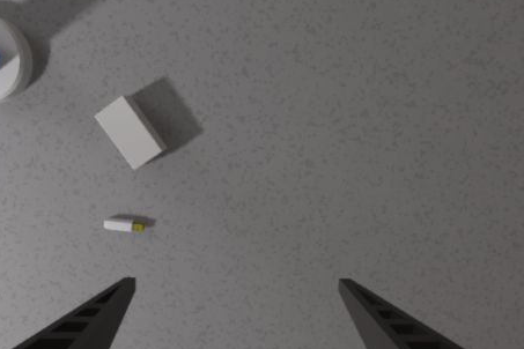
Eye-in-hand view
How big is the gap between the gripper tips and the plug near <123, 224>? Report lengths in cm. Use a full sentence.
Distance from the claw tips to the plug near <123, 224> is estimated at 30.0 centimetres.
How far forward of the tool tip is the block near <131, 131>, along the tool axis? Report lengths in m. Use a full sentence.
The fingertips would draw level with the block near <131, 131> after a forward move of 0.247 metres.
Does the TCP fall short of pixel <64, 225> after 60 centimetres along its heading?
No.
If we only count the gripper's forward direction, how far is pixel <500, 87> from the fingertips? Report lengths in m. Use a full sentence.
The remaining forward travel before the fingers are even with pixel <500, 87> is 0.269 metres.
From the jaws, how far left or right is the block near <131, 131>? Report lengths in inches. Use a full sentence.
Measured left/right from the fingertips, the block near <131, 131> sits 4.2 inches to the left.
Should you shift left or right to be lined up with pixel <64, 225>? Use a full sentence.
Aligning the TCP with pixel <64, 225> requires a shift to the left.
